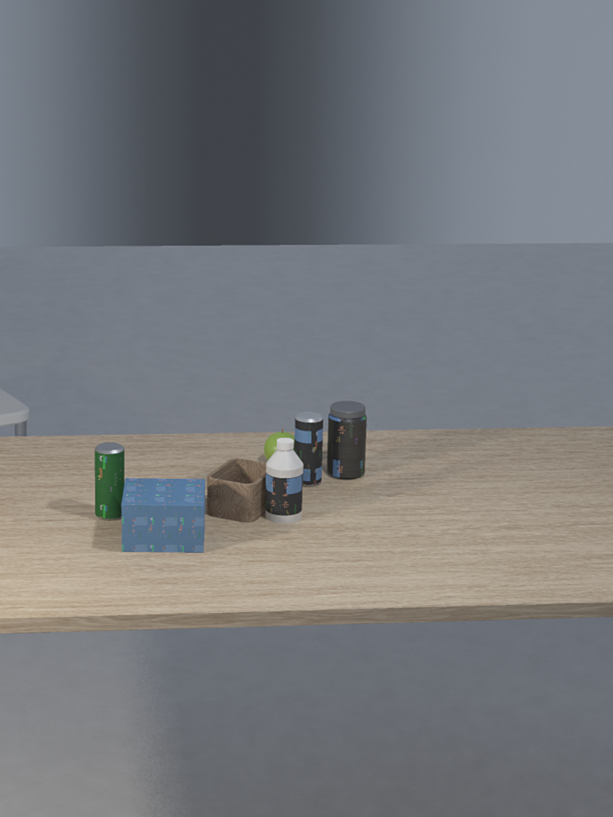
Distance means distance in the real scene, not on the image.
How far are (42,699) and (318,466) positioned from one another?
1027 millimetres

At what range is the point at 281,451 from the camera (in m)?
3.960

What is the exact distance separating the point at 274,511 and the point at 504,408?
2.869 metres

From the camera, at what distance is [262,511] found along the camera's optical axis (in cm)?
401.5

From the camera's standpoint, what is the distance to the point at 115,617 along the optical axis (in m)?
3.589

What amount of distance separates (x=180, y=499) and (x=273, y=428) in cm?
270.6

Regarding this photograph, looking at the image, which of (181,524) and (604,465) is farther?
(604,465)

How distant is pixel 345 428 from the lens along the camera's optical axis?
4.163m

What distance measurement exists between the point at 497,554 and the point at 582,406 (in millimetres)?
2984

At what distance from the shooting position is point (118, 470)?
12.944 ft

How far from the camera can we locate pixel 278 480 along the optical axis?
3.957 meters

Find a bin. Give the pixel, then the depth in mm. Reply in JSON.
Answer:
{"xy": [237, 491], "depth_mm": 3968}

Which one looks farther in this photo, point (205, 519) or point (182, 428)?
point (182, 428)

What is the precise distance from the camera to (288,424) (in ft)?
21.570

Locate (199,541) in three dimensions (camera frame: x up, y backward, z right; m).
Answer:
(-0.230, -3.834, -0.186)

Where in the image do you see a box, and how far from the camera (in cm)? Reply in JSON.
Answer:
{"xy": [163, 515], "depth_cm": 381.7}

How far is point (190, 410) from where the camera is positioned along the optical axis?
6.671 m

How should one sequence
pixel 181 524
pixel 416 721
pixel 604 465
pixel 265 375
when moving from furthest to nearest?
1. pixel 265 375
2. pixel 416 721
3. pixel 604 465
4. pixel 181 524

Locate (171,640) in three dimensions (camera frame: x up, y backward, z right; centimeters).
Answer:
(-53.6, -511.0, -31.3)
